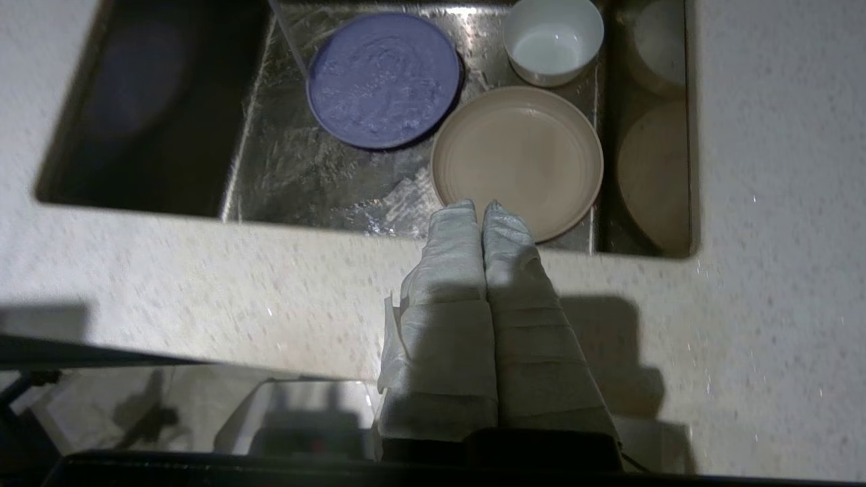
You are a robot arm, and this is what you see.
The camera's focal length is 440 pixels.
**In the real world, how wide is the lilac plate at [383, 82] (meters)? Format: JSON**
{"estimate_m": 0.198}

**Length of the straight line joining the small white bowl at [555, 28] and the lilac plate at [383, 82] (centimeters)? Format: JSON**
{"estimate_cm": 23.4}

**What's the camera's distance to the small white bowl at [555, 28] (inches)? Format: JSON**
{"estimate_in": 22.1}

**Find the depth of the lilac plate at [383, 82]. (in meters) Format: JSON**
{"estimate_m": 0.563}

